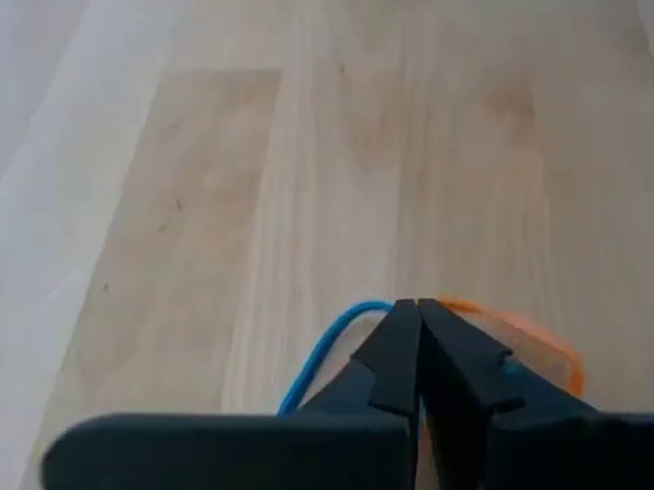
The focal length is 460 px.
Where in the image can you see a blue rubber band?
(323, 348)

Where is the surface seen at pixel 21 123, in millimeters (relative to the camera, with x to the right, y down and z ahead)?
(-115, -46, 185)

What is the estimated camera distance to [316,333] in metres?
0.13

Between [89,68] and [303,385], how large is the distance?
159 millimetres

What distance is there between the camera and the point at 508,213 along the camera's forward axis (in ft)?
0.45

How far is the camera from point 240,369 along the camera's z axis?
0.13 metres

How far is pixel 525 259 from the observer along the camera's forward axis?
0.13m

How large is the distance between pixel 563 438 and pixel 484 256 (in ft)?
0.32

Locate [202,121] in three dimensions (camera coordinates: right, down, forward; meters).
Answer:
(-0.045, -0.045, 0.173)

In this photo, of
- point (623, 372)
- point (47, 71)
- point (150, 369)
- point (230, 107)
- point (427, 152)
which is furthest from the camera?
point (47, 71)

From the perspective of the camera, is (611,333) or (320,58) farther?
(320,58)

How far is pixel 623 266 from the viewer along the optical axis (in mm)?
124

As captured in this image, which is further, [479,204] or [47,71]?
[47,71]

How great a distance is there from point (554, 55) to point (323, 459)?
180mm

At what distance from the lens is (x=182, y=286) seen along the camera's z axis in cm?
14.2

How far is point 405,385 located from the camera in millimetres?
65

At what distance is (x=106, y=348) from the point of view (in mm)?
136

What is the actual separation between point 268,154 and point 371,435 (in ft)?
0.45
